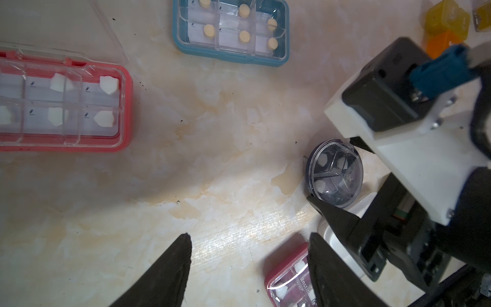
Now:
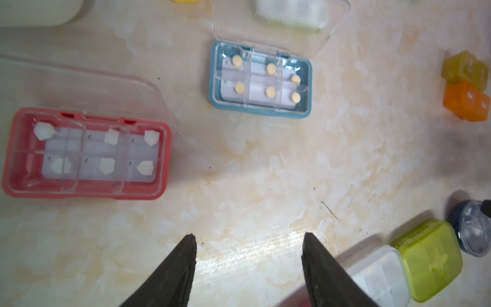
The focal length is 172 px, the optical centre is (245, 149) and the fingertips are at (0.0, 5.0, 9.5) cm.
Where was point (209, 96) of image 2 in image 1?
[174, 39]
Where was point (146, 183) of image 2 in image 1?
[107, 137]
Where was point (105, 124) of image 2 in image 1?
[49, 66]
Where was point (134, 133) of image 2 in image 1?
[87, 80]
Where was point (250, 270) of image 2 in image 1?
[231, 226]
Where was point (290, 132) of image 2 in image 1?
[268, 83]
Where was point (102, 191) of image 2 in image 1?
[54, 143]
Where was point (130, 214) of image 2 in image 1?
[91, 172]
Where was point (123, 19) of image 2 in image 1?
out of view
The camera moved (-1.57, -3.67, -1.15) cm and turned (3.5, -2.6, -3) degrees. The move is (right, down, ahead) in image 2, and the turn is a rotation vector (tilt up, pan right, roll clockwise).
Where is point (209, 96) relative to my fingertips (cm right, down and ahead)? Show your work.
In image 1: (174, 39)
Lens distortion: small
Without the rotation = (174, 39) rotated by (-3.5, 2.6, 3) degrees = (191, 52)
Shift in y = 52 - 96 = -44 px
Pixels from centre = 52 - 149 = -97 px
Depth = (focal length * move down - pixels from centre * move ahead) / shift = (172 * (-3.67) - (-97) * (-1.15)) / (-44) = (-631.24 - 111.55) / (-44) = -742.79 / (-44) = 16.9 cm
Right of the camera: about -3.6 cm
Down from the camera: about -4.9 cm
Offset = (right, down, depth) - fingertips = (-3.6, -4.9, 16.9) - (0.0, 5.0, 9.5) = (-3.6, -9.9, 7.4) cm
Between the fingers? no
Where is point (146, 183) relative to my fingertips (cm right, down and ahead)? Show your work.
In image 1: (107, 137)
Lens distortion: small
Without the rotation = (107, 137) rotated by (-3.5, 2.6, 3) degrees = (120, 141)
Shift in y = 141 - 183 = -42 px
Pixels from centre = 141 - 149 = -8 px
Depth = (focal length * move down - pixels from centre * move ahead) / shift = (172 * (-3.67) - (-8) * (-1.15)) / (-42) = (-631.24 - 9.2) / (-42) = -640.44 / (-42) = 15.2 cm
Right of the camera: about -8.8 cm
Down from the camera: about 2.8 cm
Offset = (right, down, depth) - fingertips = (-8.8, 2.8, 15.2) - (0.0, 5.0, 9.5) = (-8.8, -2.2, 5.7) cm
Between the fingers? no
